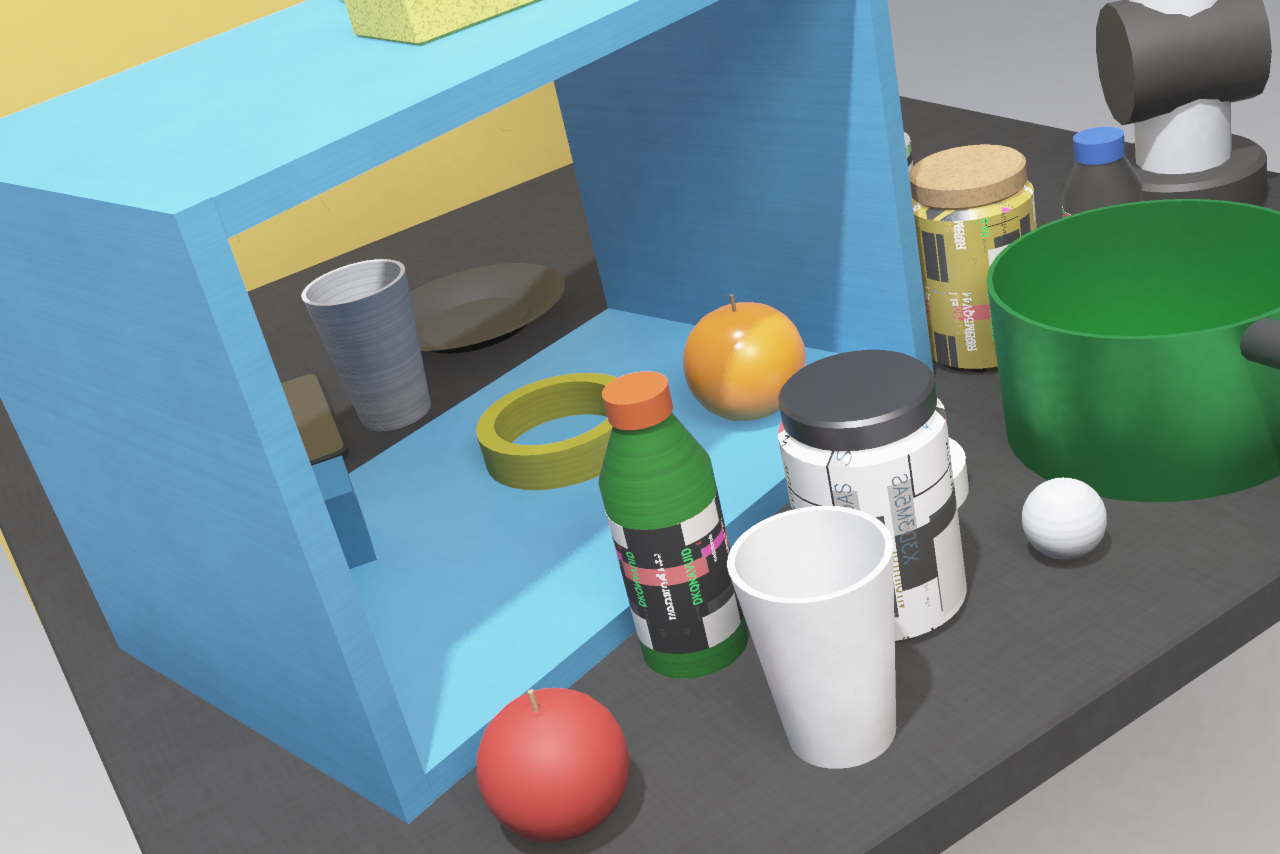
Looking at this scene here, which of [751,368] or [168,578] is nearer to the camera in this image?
[168,578]

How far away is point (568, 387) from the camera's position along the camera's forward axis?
90.4cm

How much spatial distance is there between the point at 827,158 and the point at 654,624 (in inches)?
12.39

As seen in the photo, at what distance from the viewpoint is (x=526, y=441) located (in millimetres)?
897

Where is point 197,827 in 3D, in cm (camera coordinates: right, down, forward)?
(-20.5, 18.5, 66.9)

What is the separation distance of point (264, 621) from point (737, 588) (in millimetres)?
214

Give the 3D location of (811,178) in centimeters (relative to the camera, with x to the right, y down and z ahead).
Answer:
(10.2, -14.7, 85.7)

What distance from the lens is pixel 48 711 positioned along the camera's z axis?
2165 mm

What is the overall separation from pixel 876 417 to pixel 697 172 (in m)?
0.344

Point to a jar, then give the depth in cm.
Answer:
(881, 469), 62.8 cm

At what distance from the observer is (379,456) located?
921mm

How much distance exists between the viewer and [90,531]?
747mm

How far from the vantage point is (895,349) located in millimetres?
879

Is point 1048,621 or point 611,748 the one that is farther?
point 1048,621

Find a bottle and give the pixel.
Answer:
(668,533)

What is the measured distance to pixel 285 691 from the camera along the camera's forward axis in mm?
665

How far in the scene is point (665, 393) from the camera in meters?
0.637

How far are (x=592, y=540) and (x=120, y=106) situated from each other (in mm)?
321

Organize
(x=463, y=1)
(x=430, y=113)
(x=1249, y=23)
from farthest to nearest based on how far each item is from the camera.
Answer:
(x=1249, y=23), (x=463, y=1), (x=430, y=113)
